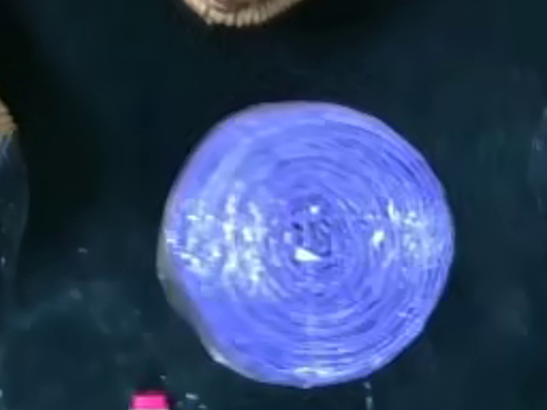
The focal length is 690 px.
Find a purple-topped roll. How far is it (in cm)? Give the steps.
Position in the image: (308, 225)
Opposite edges: (179, 181), (433, 308)
Size in the image = sqrt((433 - 179)^2 + (308 - 181)^2) = 284 px
Physical size: about 6.2 cm
Depth = focal length * physical size / size in the image = 690 * 6.2 / 284 = 15.1 cm
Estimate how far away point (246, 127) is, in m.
0.15
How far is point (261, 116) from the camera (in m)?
0.15
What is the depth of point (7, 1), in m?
0.26
